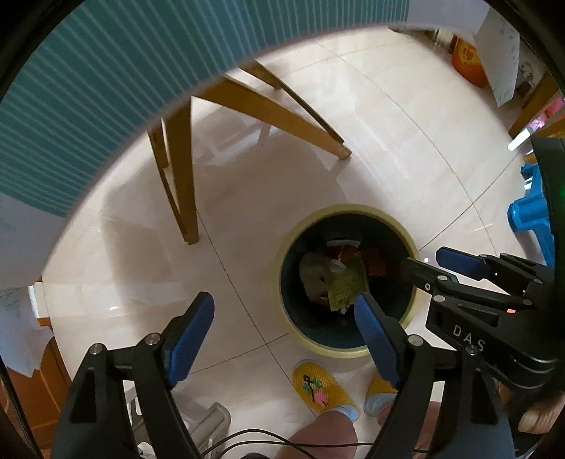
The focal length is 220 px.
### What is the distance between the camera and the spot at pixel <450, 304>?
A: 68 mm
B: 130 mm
A

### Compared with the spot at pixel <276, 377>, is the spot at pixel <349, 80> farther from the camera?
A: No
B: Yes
B

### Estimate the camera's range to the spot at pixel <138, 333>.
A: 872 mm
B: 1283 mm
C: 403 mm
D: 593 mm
D

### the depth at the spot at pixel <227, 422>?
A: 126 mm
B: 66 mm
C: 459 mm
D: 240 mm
C

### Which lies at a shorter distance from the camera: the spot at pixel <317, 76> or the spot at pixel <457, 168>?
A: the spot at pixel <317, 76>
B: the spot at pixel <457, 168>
B

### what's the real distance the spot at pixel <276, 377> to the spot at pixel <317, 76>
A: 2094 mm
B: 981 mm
B

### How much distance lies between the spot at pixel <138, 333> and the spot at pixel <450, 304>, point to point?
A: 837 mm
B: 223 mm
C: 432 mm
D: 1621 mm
A

